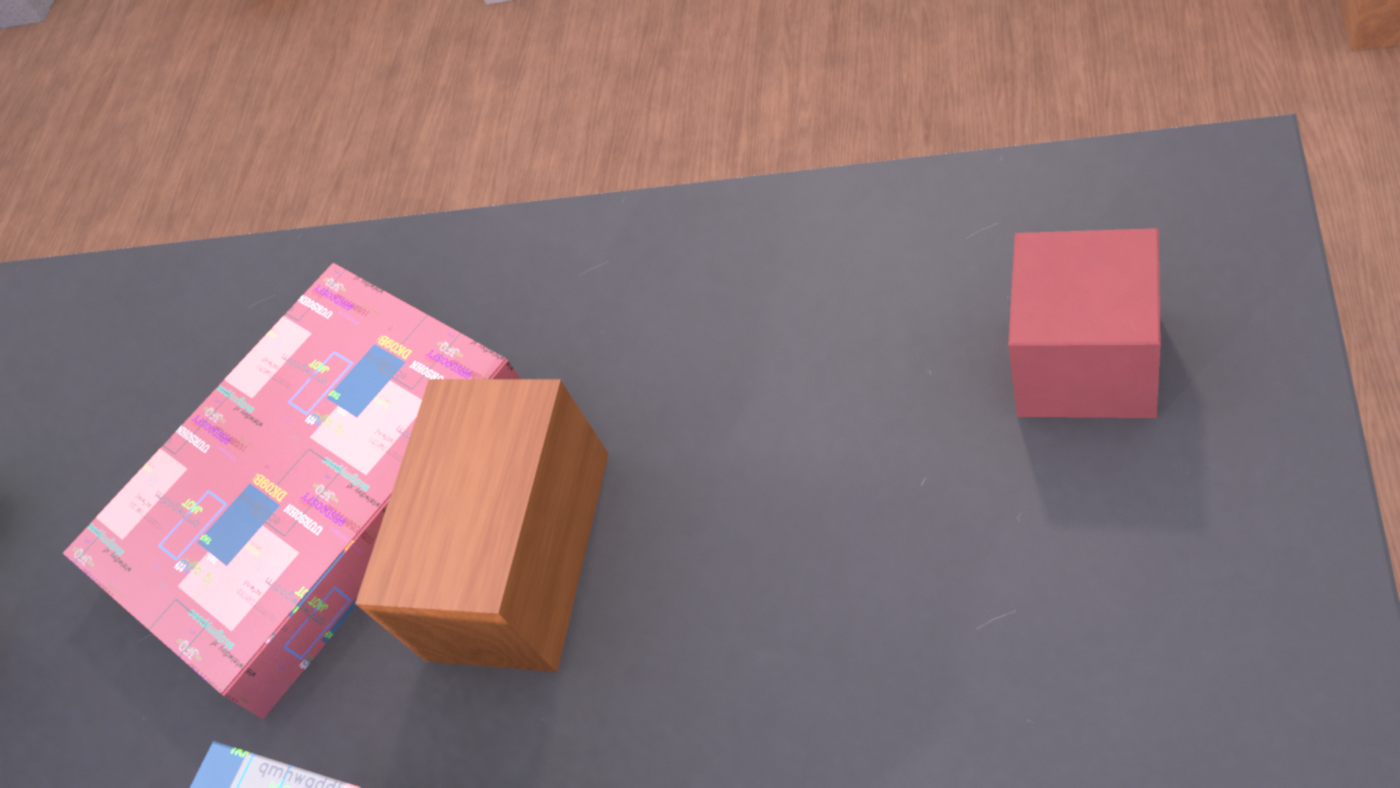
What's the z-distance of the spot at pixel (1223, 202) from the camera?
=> 53.0 cm.
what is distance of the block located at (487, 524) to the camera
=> 46.9 cm.
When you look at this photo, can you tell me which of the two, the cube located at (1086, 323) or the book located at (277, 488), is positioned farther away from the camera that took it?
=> The book.
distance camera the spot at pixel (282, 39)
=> 209.4 cm.
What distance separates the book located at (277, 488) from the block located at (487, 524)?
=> 12.6 cm.
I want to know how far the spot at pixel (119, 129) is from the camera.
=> 208.0 cm.
